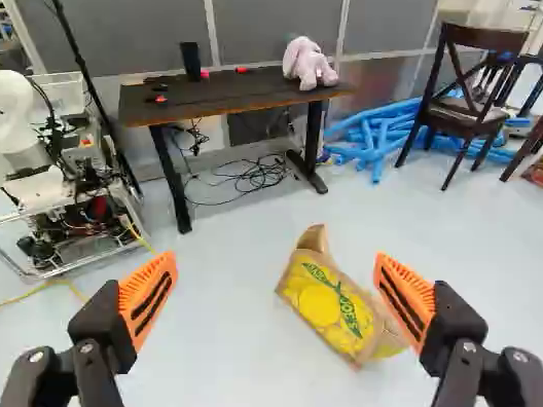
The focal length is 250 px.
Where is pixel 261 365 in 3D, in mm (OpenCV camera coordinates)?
(-34, 581, 869)

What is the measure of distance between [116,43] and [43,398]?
1.662 m

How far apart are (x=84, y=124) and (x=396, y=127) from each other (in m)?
2.100

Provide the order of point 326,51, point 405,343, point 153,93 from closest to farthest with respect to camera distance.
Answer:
point 405,343 → point 153,93 → point 326,51

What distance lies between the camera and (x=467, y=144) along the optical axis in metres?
1.455

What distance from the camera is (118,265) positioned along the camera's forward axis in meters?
1.201

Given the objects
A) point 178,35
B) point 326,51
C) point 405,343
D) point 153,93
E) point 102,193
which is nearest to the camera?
point 405,343

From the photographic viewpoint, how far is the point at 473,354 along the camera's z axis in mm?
100

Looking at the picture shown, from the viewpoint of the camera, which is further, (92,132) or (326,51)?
(326,51)

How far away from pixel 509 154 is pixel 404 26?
1263 mm

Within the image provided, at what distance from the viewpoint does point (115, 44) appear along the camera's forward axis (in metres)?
1.293

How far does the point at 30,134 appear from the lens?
77.4 cm

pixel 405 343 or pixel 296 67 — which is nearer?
pixel 405 343

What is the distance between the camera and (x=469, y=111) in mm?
1396

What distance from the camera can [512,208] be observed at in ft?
4.907

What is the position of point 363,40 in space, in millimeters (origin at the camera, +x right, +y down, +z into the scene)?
(639, -1126, 1701)

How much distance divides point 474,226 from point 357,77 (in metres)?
1.306

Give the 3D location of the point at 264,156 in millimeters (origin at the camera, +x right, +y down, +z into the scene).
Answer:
(-50, -372, 1995)

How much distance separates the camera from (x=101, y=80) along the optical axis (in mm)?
1352

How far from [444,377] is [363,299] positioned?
2.440 ft

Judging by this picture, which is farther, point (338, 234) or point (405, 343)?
point (338, 234)

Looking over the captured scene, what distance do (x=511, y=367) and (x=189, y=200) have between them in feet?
5.266

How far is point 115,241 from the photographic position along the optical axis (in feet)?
3.981
